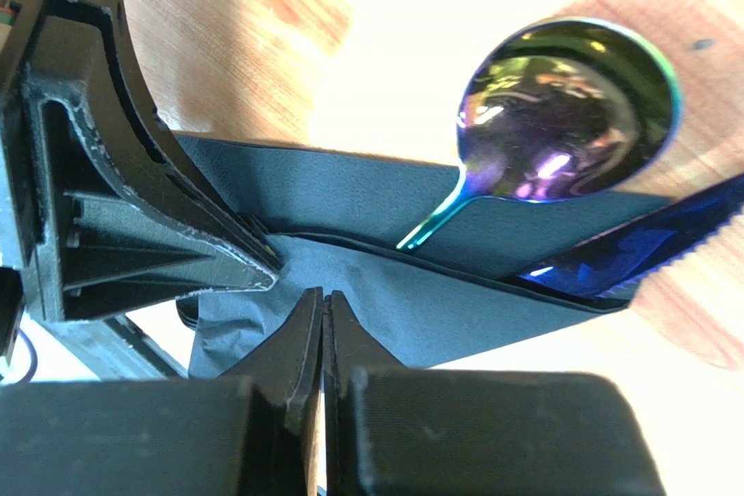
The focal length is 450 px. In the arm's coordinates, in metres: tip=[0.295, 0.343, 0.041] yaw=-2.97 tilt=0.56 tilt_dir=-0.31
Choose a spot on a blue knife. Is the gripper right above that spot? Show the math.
Blue knife: at (643, 245)
Spot straight below the gripper: (347, 264)
Gap right in the image ≈ 0.080 m
Gap up in the image ≈ 0.039 m
Image right, in the arm's axes = (cos(yaw), sin(yaw)) = (cos(-2.97), sin(-2.97)) = (-0.985, -0.171)
Image up, in the arm's axes = (-sin(yaw), cos(yaw)) = (0.171, -0.985)
Move = gap right * image right + gap up * image up = 0.080 * (-0.985, -0.171) + 0.039 * (0.171, -0.985) = (-0.072, -0.052) m
New position = tip + move = (0.295, 0.343) + (-0.072, -0.052) = (0.223, 0.291) m
Length of the move = sqrt((-0.072)^2 + (-0.052)^2) = 0.089 m
Lined up (within 0.02 m)? 0.089 >= 0.02, so no
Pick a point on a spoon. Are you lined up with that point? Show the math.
Spoon: at (565, 114)
Spot straight below the gripper: (347, 264)
Gap right in the image ≈ 0.055 m
Gap up in the image ≈ 0.067 m
Image right, in the arm's axes = (cos(yaw), sin(yaw)) = (cos(-2.97), sin(-2.97)) = (-0.985, -0.171)
Image up, in the arm's axes = (-sin(yaw), cos(yaw)) = (0.171, -0.985)
Move = gap right * image right + gap up * image up = 0.055 * (-0.985, -0.171) + 0.067 * (0.171, -0.985) = (-0.043, -0.075) m
New position = tip + move = (0.295, 0.343) + (-0.043, -0.075) = (0.252, 0.268) m
Length of the move = sqrt((-0.043)^2 + (-0.075)^2) = 0.086 m
Lined up (within 0.02 m)? 0.086 >= 0.02, so no
